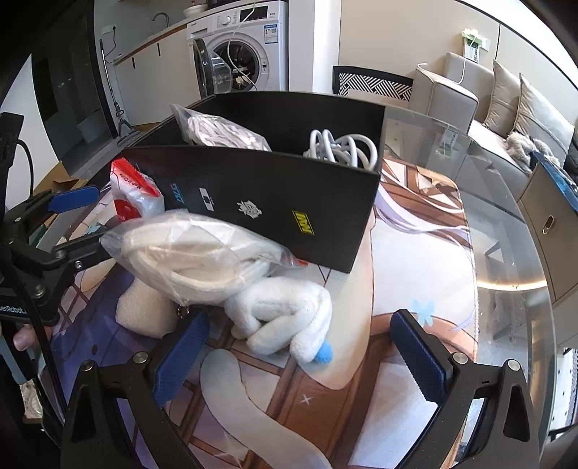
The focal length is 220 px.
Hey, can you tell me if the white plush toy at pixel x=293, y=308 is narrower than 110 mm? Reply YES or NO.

YES

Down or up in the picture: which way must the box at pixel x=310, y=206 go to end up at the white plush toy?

down

